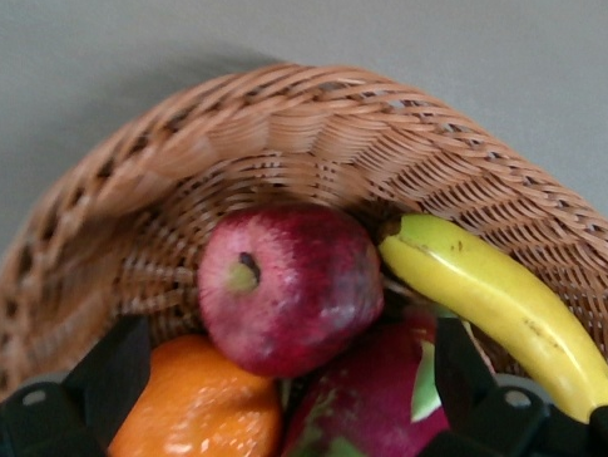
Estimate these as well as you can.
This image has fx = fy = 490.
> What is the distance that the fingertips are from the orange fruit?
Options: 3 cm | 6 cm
6 cm
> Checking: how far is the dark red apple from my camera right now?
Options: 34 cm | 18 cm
18 cm
